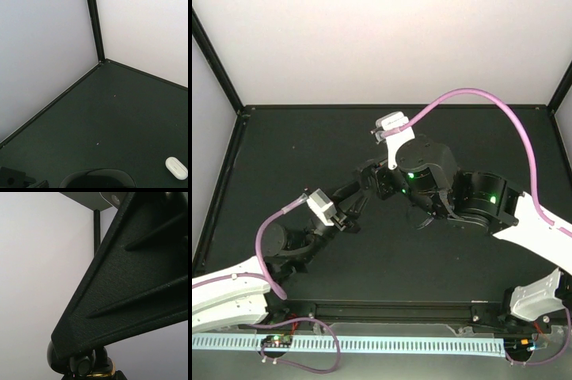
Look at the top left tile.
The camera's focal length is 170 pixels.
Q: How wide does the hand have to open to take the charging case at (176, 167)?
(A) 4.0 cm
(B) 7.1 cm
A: A
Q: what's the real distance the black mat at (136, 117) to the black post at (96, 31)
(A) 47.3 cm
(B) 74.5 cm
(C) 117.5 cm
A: A
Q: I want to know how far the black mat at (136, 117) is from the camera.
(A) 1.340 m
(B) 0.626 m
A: B
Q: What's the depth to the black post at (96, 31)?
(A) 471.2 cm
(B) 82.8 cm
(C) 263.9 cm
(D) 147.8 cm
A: B
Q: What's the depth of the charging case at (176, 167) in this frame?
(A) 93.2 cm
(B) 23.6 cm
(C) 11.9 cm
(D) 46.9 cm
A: D
